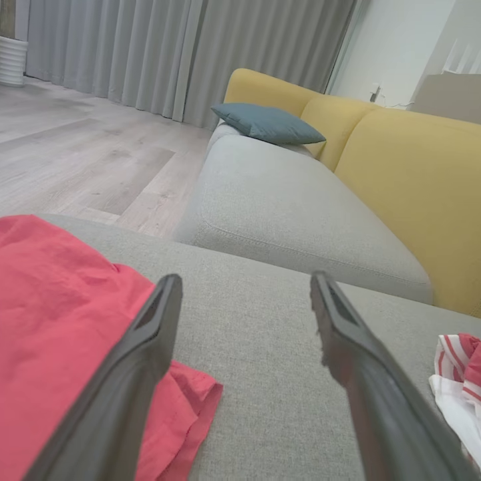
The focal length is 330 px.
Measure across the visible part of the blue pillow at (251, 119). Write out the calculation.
Actual size ≈ 64.0 cm
Opposite edges: (211, 108), (324, 139)
Size in the image = √((324 - 211)² + (139 - 108)²) = 117 px
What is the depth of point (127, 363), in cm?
7.3
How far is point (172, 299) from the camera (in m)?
0.094
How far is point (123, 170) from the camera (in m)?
1.689
